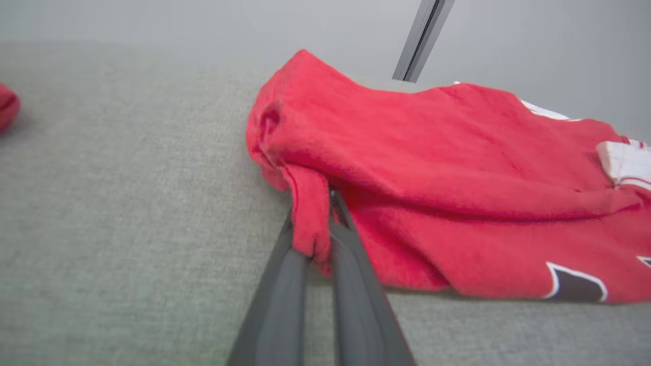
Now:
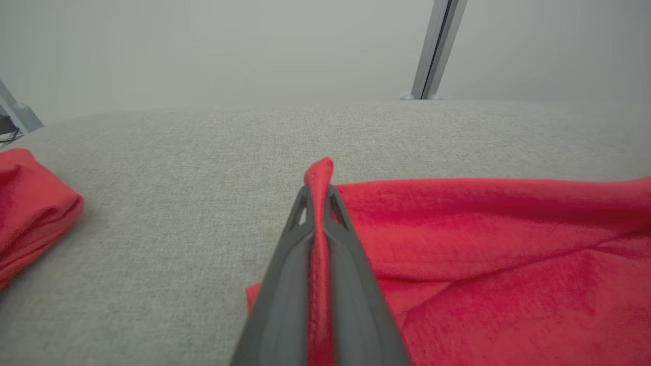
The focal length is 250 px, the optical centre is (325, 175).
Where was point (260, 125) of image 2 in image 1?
[227, 71]
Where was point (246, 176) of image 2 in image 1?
[201, 110]
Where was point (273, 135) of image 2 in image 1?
[238, 81]
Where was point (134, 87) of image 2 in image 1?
[101, 27]
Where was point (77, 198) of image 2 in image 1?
[12, 96]
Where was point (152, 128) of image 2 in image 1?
[111, 57]
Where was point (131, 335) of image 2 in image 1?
[50, 229]
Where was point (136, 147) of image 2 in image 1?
[89, 70]
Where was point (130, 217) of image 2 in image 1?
[70, 129]
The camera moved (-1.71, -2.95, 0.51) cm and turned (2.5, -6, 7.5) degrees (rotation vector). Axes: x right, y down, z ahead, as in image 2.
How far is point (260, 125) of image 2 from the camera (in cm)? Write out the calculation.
Same point in image 1: (227, 71)
Lens distortion: small
Without the rotation = (227, 71) rotated by (-2.5, 6, -7.5) degrees = (246, 98)
Disparity in y = 98 - 125 = -27 px
Pixels from centre = 98 - 175 = -77 px
Depth = (focal length · move down - pixels from centre · move ahead) / disparity = (250 · (-2.95) - (-77) · 0.51) / (-27) = (-737.5 - (-39.27)) / (-27) = -698.23 / (-27) = 25.9 cm
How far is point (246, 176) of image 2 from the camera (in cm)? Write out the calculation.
Same point in image 1: (201, 110)
Lens distortion: small
Without the rotation = (201, 110) rotated by (-2.5, 6, -7.5) degrees = (227, 138)
Disparity in y = 138 - 176 = -38 px
Pixels from centre = 138 - 175 = -37 px
Depth = (focal length · move down - pixels from centre · move ahead) / disparity = (250 · (-2.95) - (-37) · 0.51) / (-38) = (-737.5 - (-18.87)) / (-38) = -718.63 / (-38) = 18.9 cm
